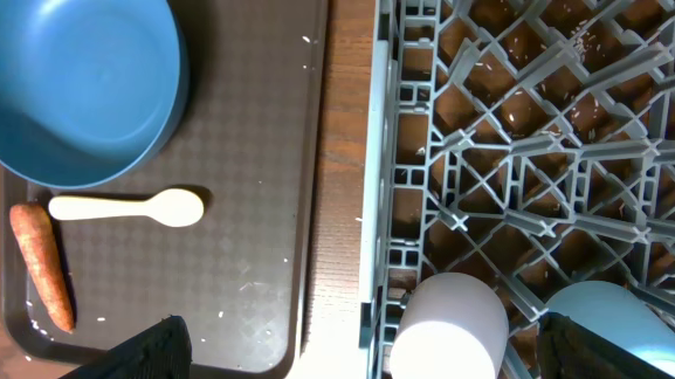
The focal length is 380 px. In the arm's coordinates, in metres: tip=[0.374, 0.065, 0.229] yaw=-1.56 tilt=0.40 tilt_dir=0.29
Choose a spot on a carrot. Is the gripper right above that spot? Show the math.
Carrot: pixel (29, 224)
Going straight down, the gripper lands at: (384, 247)
Gap right in the picture ≈ -0.324 m
Gap up in the picture ≈ 0.007 m
Picture right, in the arm's axes = (cos(yaw), sin(yaw)) = (cos(-1.56), sin(-1.56)) = (0.011, -1.000)
Picture up, in the arm's axes = (-sin(yaw), cos(yaw)) = (1.000, 0.011)
Move = gap right · picture right + gap up · picture up = -0.324 · (0.011, -1.000) + 0.007 · (1.000, 0.011) = (0.003, 0.324) m
Target = tip + move = (0.374, 0.065) + (0.003, 0.324) = (0.377, 0.389) m
Length of the move = √(0.003² + 0.324²) = 0.324 m
Lined up (within 0.02 m)? 0.324 ≥ 0.02, so no
